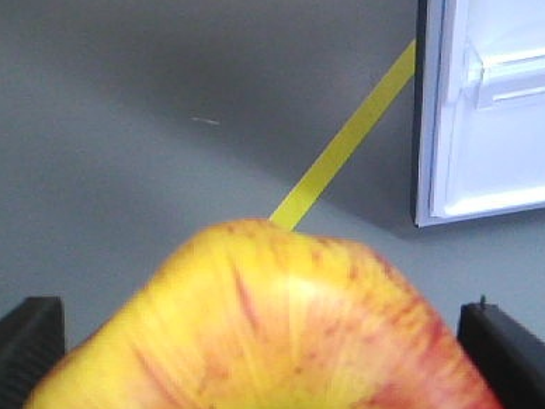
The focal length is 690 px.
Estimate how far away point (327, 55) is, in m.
1.626
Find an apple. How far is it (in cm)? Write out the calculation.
Location: (277, 390)
Edge pixels: (45, 378), (481, 378)
Span in pixels = 481 - 45 = 436 px
True span ≈ 5.8 cm
Distance = focal length · true span / span in pixels = 690 · 5.8 / 436 = 9.2 cm
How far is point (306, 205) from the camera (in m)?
1.357
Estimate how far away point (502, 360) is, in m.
0.100
